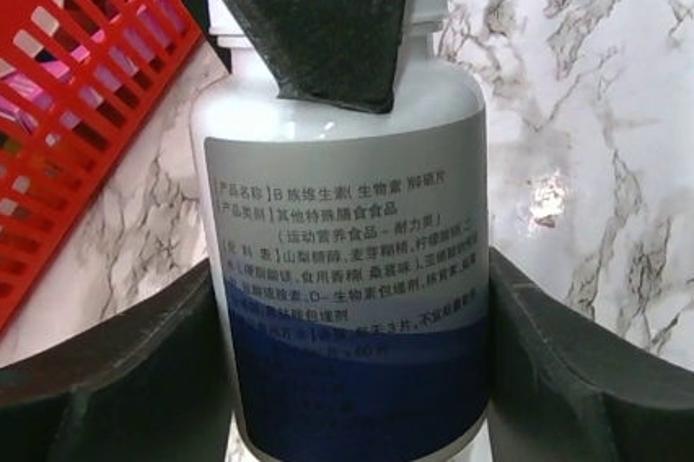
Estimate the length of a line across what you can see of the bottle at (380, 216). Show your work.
True size ≈ 4.8 cm
Edges: (209, 240), (485, 202)
Apparent size = √((485 − 209)² + (240 − 202)²) = 279 px
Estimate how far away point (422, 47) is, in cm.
10.4
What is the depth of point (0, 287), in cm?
36.5
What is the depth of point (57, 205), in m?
0.379
